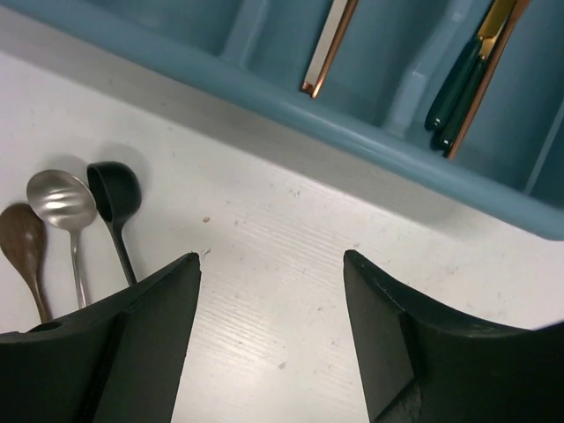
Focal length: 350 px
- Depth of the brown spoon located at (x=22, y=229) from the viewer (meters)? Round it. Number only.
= 0.26
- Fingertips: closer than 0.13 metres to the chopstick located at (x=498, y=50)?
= No.
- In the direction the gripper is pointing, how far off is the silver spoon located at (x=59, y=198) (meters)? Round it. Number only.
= 0.09
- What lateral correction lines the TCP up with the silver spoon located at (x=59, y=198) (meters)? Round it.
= left: 0.16
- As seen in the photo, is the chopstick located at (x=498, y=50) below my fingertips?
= No.
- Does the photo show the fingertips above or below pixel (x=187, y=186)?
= Below.
